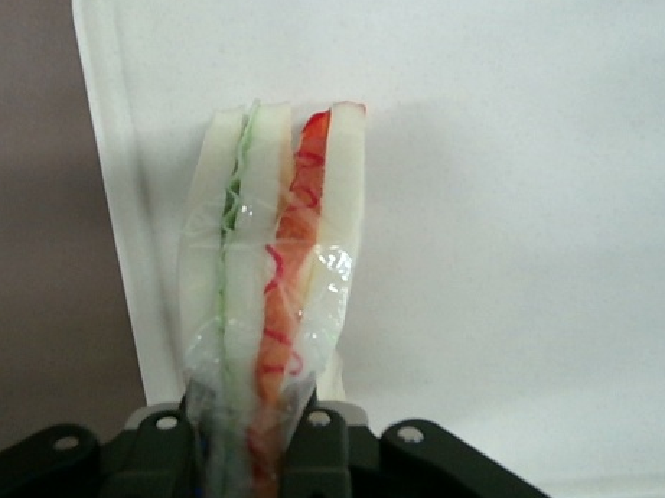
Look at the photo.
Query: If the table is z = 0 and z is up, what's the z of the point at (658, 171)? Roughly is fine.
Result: It's 0 millimetres up.
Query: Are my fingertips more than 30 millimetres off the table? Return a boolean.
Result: True.
